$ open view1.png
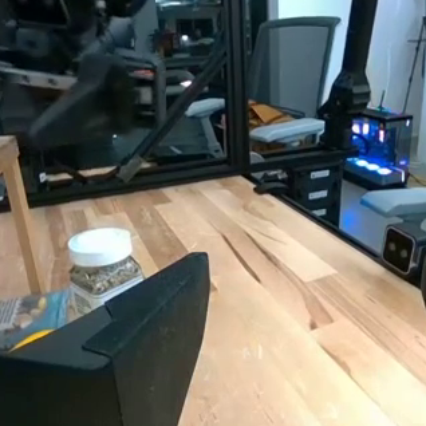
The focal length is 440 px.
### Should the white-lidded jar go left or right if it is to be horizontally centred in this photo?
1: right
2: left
1

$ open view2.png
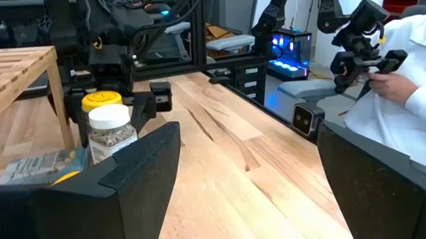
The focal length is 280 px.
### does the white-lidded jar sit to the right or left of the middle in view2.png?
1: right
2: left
2

